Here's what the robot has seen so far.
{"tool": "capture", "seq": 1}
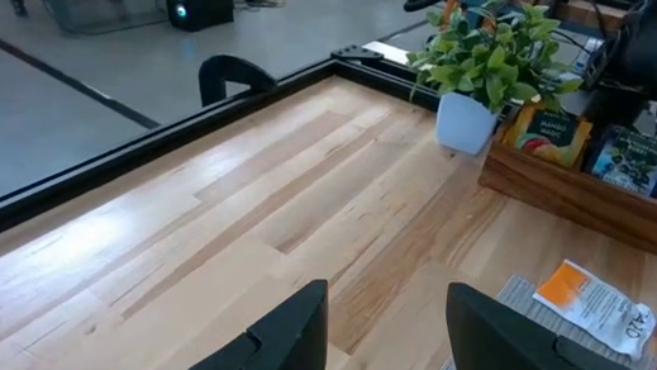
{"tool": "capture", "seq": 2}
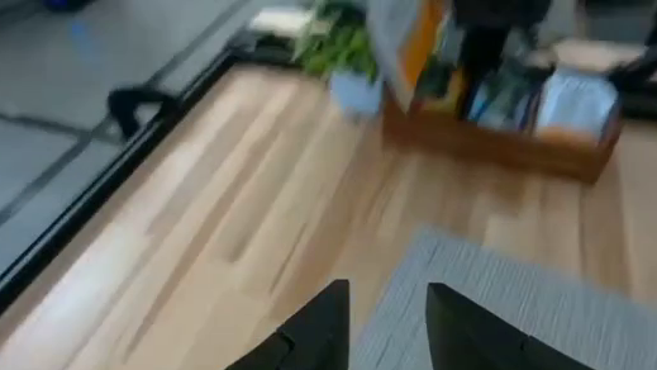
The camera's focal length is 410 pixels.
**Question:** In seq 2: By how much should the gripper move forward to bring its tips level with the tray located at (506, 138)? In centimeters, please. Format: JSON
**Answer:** {"estimate_cm": 34.8}

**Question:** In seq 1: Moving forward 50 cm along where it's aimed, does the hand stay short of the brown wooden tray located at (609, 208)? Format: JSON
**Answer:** {"estimate": false}

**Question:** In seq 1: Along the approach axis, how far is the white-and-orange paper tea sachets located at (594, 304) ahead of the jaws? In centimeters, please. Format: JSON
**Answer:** {"estimate_cm": 18.8}

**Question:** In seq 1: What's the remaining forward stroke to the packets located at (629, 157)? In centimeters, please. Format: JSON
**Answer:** {"estimate_cm": 29.2}

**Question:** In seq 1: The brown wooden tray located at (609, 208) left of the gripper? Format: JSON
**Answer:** {"estimate": false}

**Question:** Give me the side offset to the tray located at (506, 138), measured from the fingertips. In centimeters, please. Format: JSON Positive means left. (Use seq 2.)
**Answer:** {"left_cm": -14.7}

